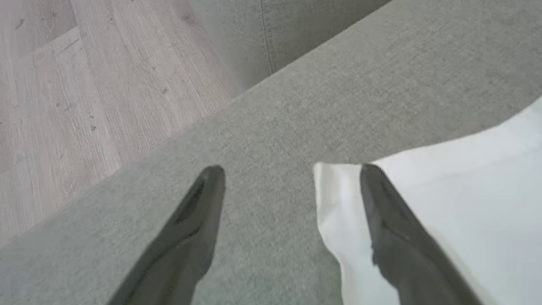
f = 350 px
Input: Find the depth of the point at 272,48. Measure in millimeters.
Output: Around 358 mm
Input: Quick one: depth of the point at 246,34 (millimeters)?
Output: Around 362 mm
Input: distance from camera to the point at 526,123 (millimeters)?
Output: Around 138 mm
Input: distance from the point at 246,34 to the point at 247,235 (millimeters)?
Output: Around 262 mm
Input: Compute the depth of the point at 251,218 in camera coordinates. Measure in millimeters.
Output: Around 160 mm
Input: Please determine how far apart the point at 251,218 and the point at 526,123 are. Measure in millimeters.
Output: Around 125 mm
